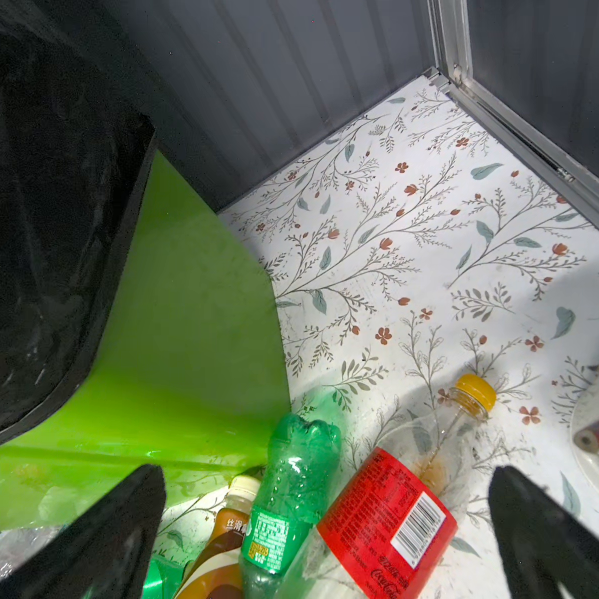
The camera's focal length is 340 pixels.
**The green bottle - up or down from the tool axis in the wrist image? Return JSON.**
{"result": "down"}

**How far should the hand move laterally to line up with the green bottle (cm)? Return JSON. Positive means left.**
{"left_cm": 2.4}

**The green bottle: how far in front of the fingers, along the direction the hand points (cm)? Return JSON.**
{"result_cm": 9.7}

